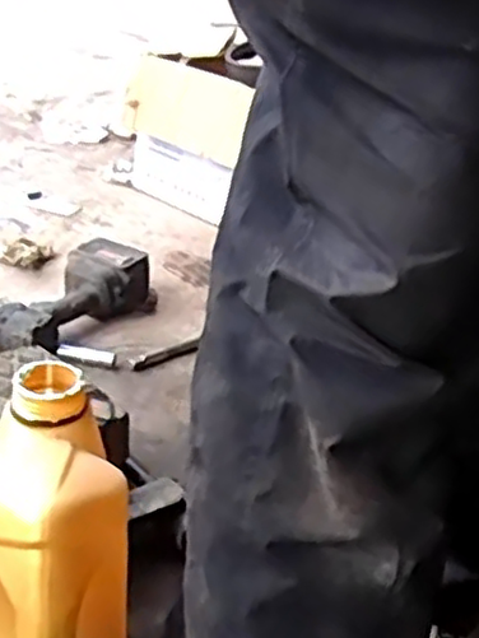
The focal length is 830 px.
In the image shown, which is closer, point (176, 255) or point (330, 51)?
point (330, 51)

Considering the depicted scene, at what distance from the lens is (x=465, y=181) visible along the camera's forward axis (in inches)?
13.11

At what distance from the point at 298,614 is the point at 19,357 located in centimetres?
51.9

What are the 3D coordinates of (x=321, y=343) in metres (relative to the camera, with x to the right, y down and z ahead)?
(0.035, 0.010, 0.365)

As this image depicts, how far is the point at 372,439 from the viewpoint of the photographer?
1.226 feet

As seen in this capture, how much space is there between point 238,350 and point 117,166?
141.5 centimetres

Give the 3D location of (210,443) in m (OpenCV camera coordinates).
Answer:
(-0.014, 0.061, 0.410)

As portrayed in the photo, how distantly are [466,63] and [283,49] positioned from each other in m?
0.089

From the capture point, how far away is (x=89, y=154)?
5.982 ft

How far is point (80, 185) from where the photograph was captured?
1.695 m

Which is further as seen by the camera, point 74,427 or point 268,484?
point 74,427

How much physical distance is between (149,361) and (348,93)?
78.7 cm

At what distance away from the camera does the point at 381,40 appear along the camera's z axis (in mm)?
342

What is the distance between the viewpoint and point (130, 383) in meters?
1.075

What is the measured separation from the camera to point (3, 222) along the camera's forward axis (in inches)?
58.50

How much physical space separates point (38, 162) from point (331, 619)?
1537 mm

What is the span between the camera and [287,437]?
38.8 cm

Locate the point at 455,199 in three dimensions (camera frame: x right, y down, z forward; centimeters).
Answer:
(8.5, -4.7, 33.4)

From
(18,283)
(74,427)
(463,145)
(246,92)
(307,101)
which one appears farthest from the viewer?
(246,92)

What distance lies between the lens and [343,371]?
36.6 centimetres

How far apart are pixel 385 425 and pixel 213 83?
1188 millimetres

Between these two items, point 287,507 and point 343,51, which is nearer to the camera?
point 343,51

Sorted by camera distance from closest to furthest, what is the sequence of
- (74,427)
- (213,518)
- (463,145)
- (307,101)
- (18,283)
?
(463,145) < (307,101) < (213,518) < (74,427) < (18,283)
